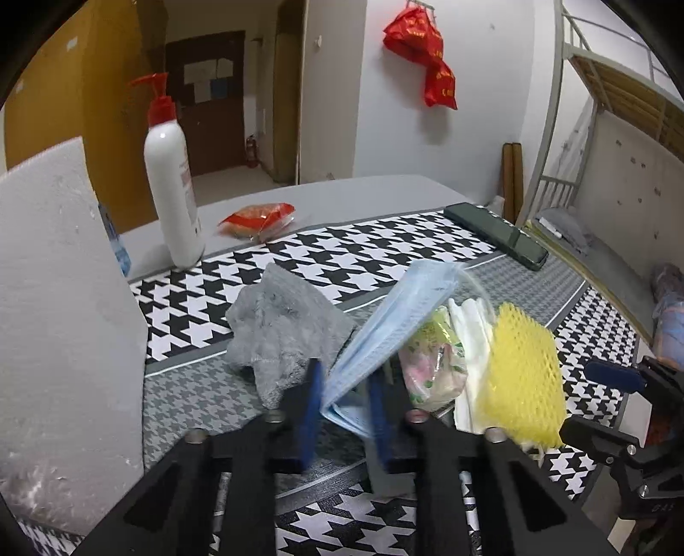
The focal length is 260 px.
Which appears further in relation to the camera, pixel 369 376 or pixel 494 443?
pixel 369 376

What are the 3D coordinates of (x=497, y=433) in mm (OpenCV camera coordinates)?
(48, 42, 64)

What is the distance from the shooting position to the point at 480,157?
4.987ft

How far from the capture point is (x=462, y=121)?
125.8cm

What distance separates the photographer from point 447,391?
0.435 ft

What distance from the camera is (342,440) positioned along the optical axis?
0.428 ft

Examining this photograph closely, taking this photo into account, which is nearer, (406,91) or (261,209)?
(261,209)

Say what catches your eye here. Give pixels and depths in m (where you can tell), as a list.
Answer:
- white foam board [63,299]
- crinkled floral packet [432,364]: 0.138 m
- grey cloth [282,334]: 0.149 m
- light-blue face mask [384,329]: 0.109 m
- white pump bottle [172,187]: 0.179 m
- houndstooth table mat [342,256]: 0.259 m

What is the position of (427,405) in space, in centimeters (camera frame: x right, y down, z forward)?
(4.6, 5.9, 13.2)

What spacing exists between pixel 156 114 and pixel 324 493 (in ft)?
1.00

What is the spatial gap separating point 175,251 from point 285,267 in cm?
11.4

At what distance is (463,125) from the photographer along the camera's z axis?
1285 mm

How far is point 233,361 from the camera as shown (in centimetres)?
14.6

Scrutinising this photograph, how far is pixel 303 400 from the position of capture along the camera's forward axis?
0.09 m

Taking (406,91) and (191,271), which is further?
(406,91)

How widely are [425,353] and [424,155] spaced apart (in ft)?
5.00

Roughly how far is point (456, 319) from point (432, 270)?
0.09 meters

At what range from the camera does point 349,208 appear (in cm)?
34.5
